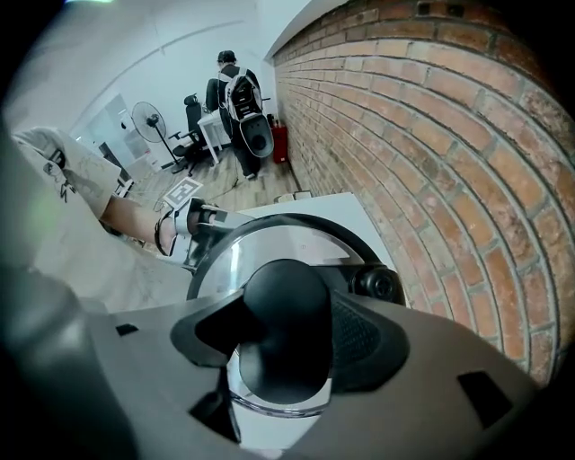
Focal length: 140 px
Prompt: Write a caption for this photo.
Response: A fisheye view of a glass-lidded pan on a white surface beside a brick wall, with a person standing in the background.

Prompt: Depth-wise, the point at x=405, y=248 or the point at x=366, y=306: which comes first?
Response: The point at x=366, y=306 is closer to the camera.

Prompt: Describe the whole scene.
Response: A wide fisheye view looks past a gripper to a round glass lid with a black handle on a white surface. A brick wall runs along the right, and someone's arm reaches in from the left. Further back, a person wearing a cap and a backpack-like device stands near a desk, an office chair and a standing fan.

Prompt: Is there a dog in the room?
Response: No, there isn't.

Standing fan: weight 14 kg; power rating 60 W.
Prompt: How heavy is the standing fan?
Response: 14 kg

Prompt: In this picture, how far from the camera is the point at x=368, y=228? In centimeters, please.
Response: Looks like 43.5 cm.

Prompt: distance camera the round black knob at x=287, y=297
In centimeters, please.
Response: Its depth is about 9.2 cm.

